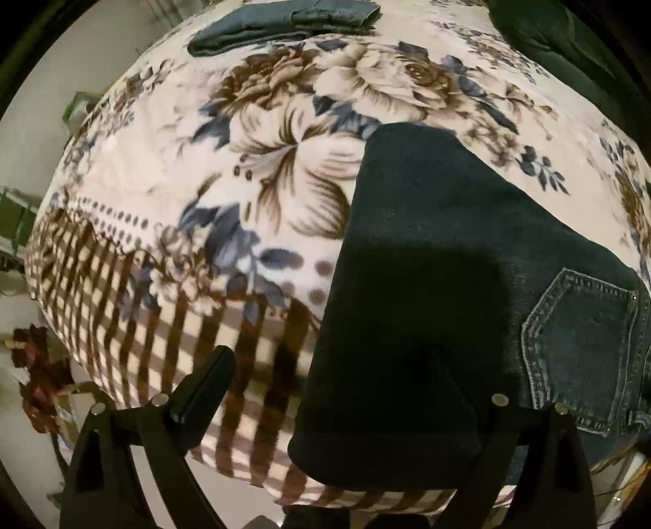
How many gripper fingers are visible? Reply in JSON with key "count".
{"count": 2}
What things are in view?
A floral and checked blanket, folded dark jeans, another folded dark garment, a dark green cloth item at the top right, and black gripper fingers.
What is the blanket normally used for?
Keeping warm in bed
In this picture, how far from the camera is the spot at (x=335, y=102), in centimeters?
21.5 centimetres
